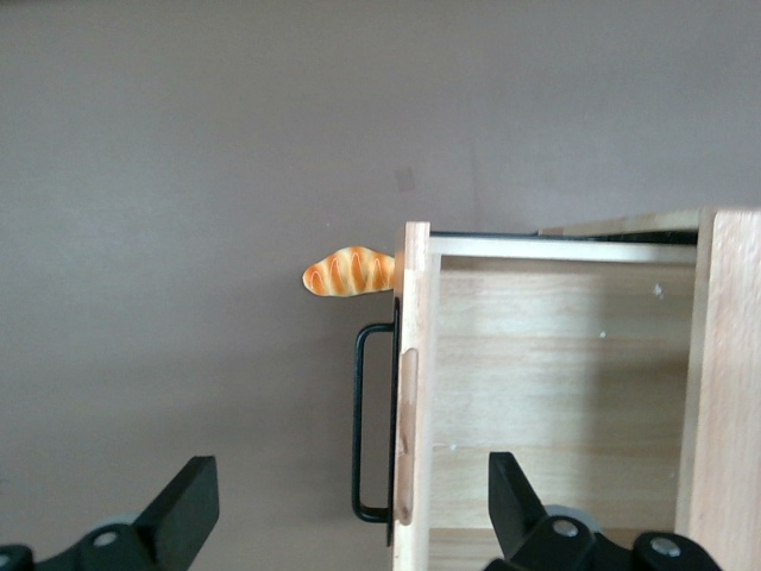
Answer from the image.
Find the toy and give the pixel.
(348,274)
